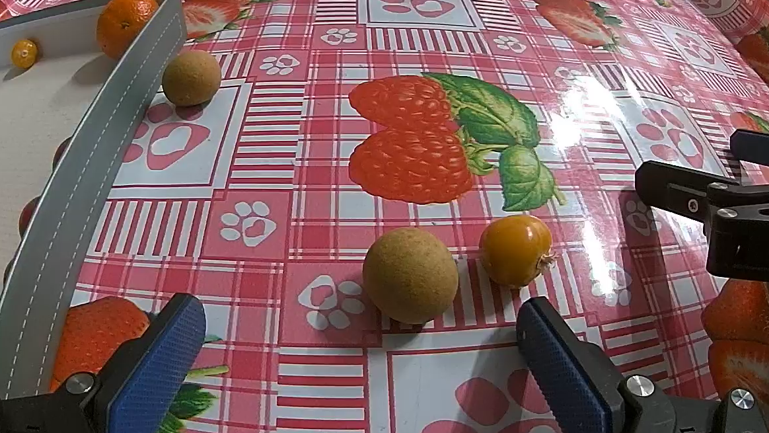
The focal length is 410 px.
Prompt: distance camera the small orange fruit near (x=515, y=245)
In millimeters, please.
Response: 113 mm or so.

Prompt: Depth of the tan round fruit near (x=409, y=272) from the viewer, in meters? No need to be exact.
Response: It's 0.10 m away.

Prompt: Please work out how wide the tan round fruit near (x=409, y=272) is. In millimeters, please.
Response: 25 mm

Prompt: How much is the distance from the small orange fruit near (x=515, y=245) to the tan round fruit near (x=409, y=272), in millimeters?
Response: Roughly 34 mm in a straight line.

